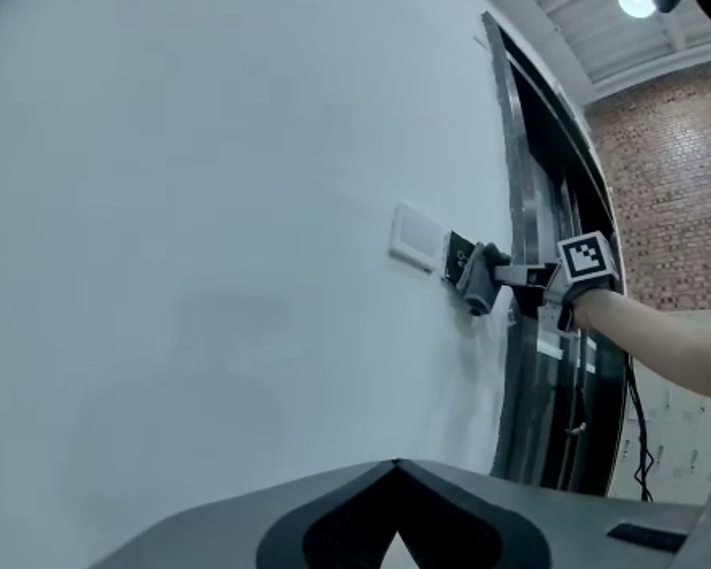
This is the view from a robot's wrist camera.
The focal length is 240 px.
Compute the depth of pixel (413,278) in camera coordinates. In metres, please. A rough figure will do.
0.34m
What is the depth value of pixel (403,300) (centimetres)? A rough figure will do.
33cm
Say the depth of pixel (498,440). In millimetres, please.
346mm
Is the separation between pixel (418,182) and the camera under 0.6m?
Yep
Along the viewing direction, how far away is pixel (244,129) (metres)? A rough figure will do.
0.28m
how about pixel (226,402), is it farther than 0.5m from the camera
Nope
